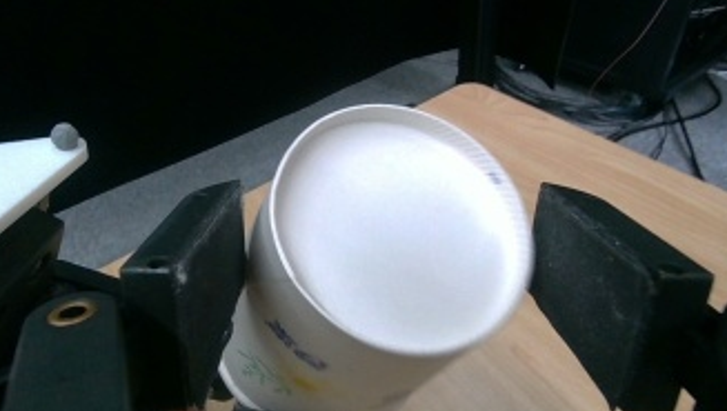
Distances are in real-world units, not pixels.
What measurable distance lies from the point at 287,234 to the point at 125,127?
4.011 feet

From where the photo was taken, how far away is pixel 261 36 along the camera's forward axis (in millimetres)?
1213

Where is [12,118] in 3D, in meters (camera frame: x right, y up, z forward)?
(-0.753, 0.186, 0.988)

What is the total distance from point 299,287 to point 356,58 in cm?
140.4

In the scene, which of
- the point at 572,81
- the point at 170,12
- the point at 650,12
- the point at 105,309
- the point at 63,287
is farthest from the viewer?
the point at 572,81

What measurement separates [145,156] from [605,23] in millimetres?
1292

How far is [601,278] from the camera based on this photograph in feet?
0.264

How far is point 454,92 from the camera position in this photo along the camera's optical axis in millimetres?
578

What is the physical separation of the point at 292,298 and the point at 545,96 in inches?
66.19

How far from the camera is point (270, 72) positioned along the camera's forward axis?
4.204ft

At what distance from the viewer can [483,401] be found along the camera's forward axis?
0.995 feet

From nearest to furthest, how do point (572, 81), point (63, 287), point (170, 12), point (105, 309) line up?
point (105, 309), point (63, 287), point (170, 12), point (572, 81)

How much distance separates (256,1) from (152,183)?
1.895 feet

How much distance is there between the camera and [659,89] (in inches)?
56.91

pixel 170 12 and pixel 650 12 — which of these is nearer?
pixel 170 12

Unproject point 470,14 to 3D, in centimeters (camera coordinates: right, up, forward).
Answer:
(31.0, 55.8, 141.0)

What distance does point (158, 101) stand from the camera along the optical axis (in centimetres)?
115.8

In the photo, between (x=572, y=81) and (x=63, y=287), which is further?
(x=572, y=81)

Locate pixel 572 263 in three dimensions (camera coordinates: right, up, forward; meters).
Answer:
(0.037, -0.010, 0.088)

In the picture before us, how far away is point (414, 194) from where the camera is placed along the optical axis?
9.5 centimetres

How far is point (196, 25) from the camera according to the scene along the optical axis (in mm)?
1109

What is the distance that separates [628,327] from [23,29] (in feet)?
3.816
